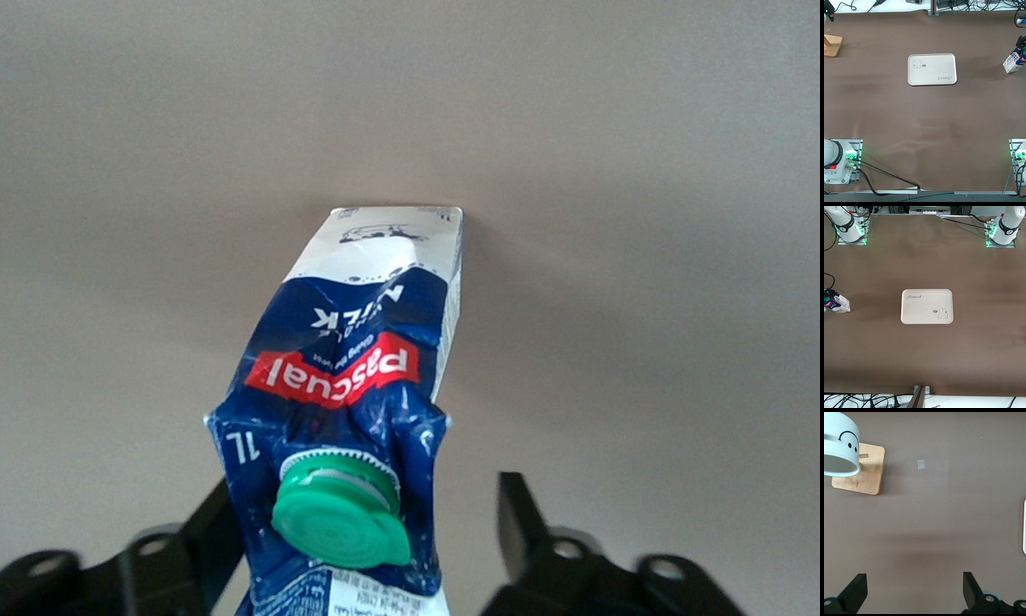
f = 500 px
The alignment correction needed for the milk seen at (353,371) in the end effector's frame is 0.7 cm left and 4.4 cm up.
